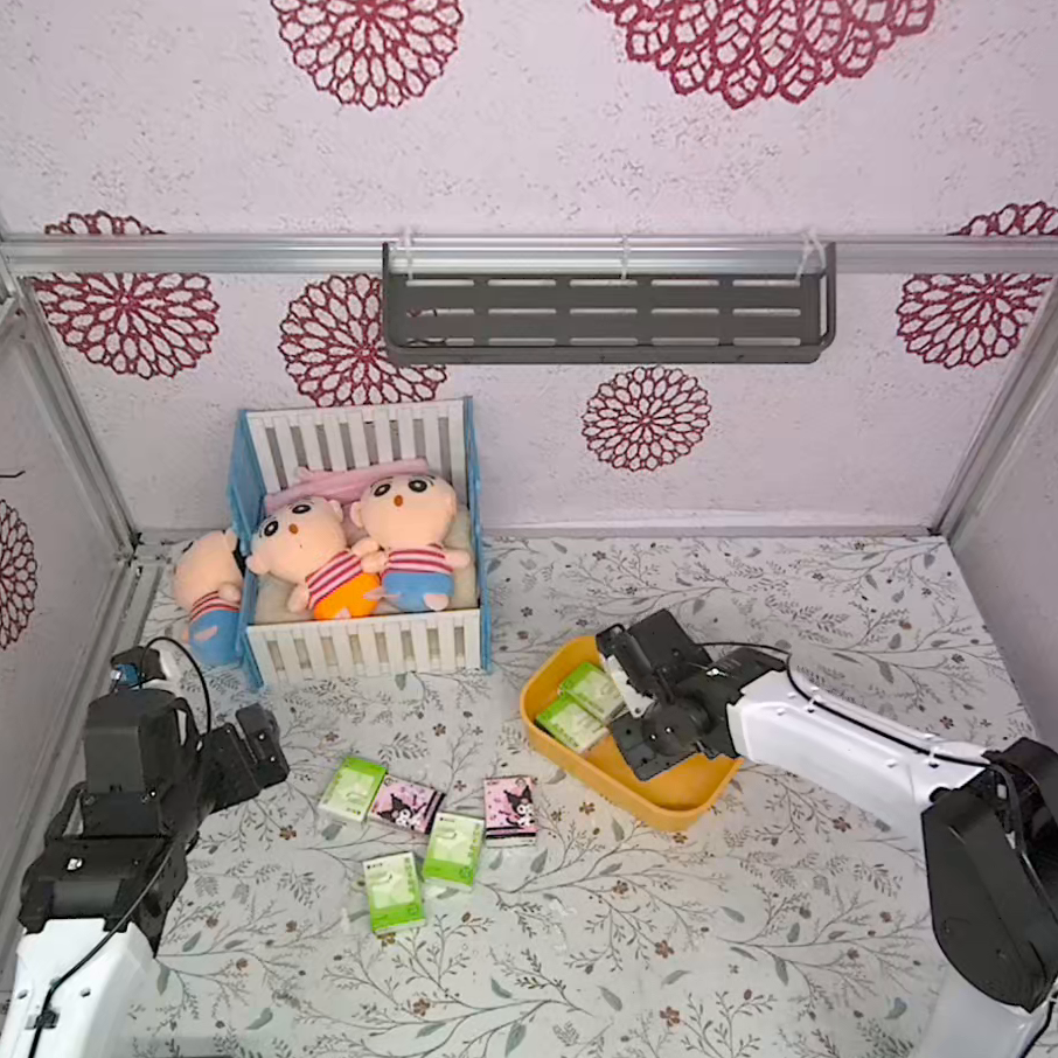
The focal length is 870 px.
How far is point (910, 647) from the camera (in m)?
1.120
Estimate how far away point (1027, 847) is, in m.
0.539
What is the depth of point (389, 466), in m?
1.153
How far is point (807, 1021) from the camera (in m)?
0.831
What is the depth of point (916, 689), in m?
1.077
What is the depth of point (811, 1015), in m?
0.832
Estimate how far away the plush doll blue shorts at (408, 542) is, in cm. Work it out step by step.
Opposite edges: (396, 473), (421, 610)
Physical size ≈ 16.9 cm
Apparent size = √((421 - 396)² + (610 - 473)²) = 139 px
Depth = focal length × physical size / apparent size = 870 × 16.9 / 139 = 105.8 cm
